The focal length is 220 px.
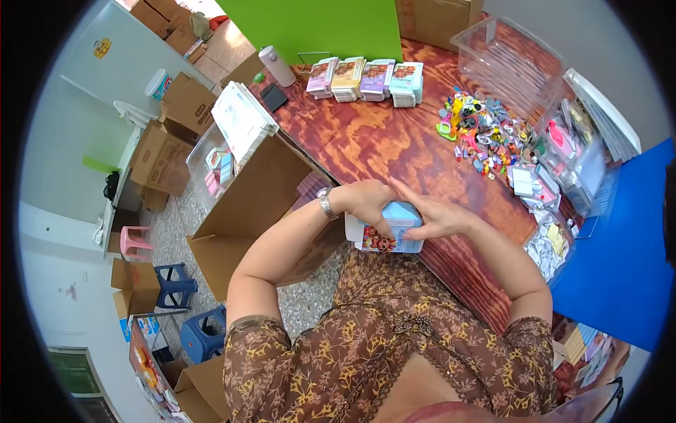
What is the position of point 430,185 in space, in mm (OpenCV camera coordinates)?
(203, -73, 529)

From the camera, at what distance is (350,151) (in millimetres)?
600

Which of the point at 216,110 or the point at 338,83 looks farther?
the point at 216,110

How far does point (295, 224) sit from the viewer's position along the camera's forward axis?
1.015ft

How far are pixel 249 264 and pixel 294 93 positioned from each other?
26.25 inches

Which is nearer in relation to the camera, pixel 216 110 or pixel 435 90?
pixel 435 90

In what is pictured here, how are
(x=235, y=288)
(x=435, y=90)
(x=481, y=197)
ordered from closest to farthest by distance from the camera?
(x=235, y=288)
(x=481, y=197)
(x=435, y=90)

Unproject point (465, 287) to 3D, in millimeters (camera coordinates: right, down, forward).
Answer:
(288, 185, 472)

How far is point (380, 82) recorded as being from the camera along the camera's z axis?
0.554m

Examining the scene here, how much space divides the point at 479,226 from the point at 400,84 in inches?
17.75

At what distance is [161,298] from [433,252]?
1798 millimetres

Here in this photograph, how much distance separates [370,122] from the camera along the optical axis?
59.8 cm

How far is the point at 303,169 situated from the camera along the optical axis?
102.8cm

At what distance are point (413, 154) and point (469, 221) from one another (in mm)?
293

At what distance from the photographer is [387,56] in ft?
1.842

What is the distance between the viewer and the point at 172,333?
1.394 m

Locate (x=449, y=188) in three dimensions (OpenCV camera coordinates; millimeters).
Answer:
(252, -65, 519)

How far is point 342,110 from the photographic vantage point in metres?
0.633

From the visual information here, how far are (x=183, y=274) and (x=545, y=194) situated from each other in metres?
2.351

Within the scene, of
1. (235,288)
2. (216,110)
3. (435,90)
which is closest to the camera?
(235,288)

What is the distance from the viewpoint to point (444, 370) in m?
0.170

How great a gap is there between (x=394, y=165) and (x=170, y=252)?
2167mm
